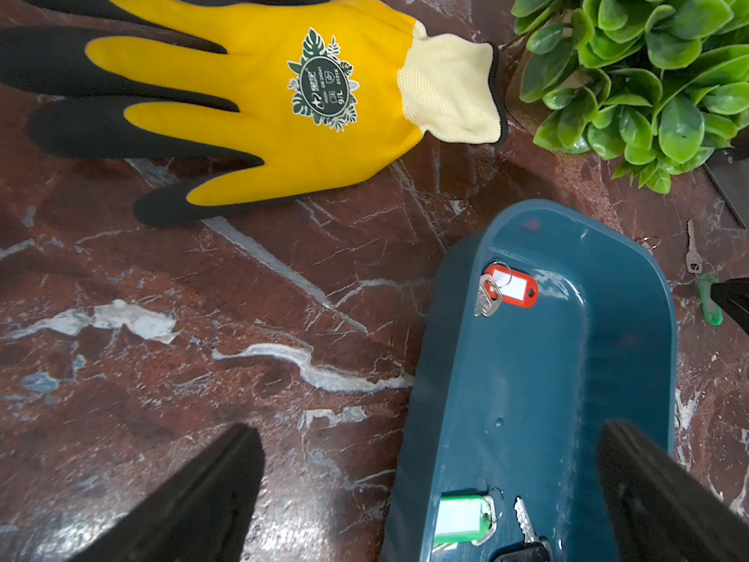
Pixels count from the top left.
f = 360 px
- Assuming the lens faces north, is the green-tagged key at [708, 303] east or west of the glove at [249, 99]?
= east
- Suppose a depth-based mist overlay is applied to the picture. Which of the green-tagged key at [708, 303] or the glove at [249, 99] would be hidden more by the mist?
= the green-tagged key
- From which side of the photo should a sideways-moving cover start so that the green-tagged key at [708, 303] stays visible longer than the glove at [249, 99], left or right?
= left
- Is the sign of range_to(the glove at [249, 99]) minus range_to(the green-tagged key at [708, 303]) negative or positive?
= negative
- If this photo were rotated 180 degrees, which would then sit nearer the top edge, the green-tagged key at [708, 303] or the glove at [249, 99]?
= the green-tagged key
